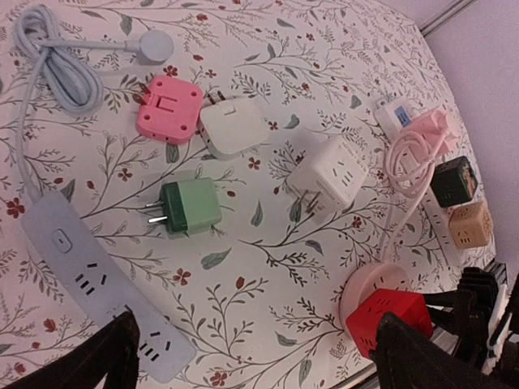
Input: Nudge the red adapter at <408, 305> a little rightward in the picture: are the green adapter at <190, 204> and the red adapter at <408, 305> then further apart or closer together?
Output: further apart
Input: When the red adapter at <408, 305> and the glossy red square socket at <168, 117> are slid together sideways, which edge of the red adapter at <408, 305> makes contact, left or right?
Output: left
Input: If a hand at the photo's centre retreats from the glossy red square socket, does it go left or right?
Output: right
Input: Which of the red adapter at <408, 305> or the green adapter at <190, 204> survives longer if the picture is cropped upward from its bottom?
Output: the green adapter
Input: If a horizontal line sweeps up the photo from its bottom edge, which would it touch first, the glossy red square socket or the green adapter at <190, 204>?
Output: the green adapter
